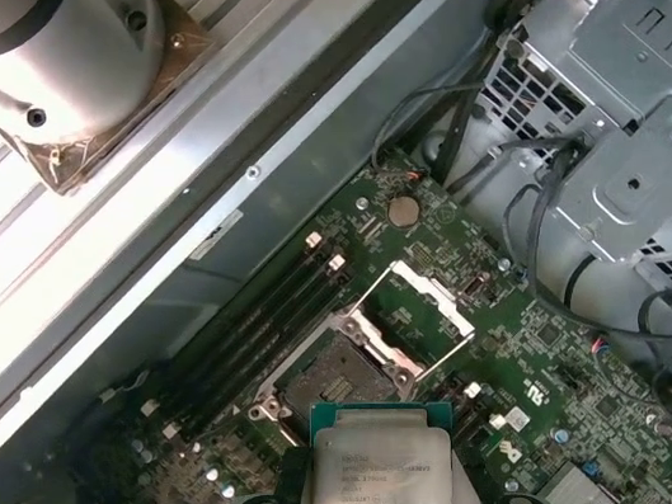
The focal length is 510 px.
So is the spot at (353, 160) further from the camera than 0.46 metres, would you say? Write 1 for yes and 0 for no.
0
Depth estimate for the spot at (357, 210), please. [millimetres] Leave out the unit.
334
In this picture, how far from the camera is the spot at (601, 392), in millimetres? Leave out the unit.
311
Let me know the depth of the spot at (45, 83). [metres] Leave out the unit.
0.314
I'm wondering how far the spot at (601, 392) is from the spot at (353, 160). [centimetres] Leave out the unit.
21.6
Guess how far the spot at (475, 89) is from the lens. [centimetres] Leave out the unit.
33.4
